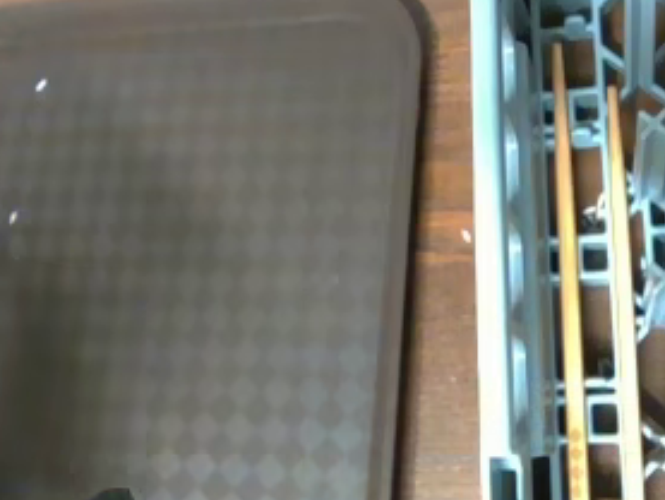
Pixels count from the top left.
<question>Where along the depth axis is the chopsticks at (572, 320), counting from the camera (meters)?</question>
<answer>0.308 meters</answer>
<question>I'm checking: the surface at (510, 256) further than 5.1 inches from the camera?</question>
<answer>Yep</answer>
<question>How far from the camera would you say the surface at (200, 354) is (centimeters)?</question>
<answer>38.9 centimeters</answer>
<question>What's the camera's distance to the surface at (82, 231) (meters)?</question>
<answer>0.431 meters</answer>
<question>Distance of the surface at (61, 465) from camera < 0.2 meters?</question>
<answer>Nope</answer>
